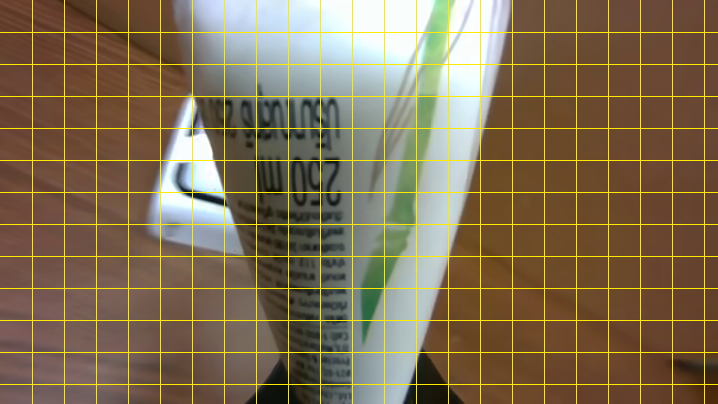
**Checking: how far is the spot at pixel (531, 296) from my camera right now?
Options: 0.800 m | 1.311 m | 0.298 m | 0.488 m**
0.488 m

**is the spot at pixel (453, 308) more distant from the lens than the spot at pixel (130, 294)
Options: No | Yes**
Yes

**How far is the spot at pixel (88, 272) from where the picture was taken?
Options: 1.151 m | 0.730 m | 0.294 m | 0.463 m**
0.294 m

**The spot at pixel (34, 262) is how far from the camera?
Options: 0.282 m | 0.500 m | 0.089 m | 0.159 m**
0.282 m

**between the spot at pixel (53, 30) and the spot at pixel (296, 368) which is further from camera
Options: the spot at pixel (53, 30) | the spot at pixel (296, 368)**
the spot at pixel (53, 30)

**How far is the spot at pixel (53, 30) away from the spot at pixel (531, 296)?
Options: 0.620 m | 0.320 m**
0.620 m

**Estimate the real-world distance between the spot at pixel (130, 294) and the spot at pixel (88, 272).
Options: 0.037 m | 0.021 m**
0.037 m

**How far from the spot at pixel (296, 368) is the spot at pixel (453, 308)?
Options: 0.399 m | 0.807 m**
0.399 m

